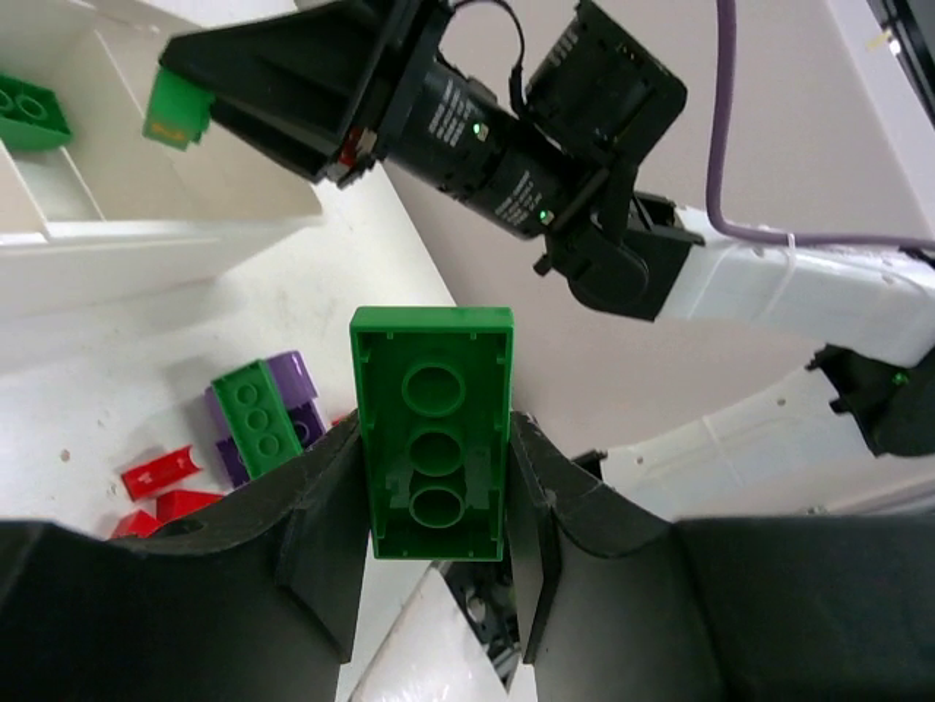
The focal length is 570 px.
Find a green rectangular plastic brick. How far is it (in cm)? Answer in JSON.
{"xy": [433, 366], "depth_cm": 11.7}
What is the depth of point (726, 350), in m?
0.742
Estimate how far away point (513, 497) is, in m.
0.115
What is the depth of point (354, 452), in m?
0.114
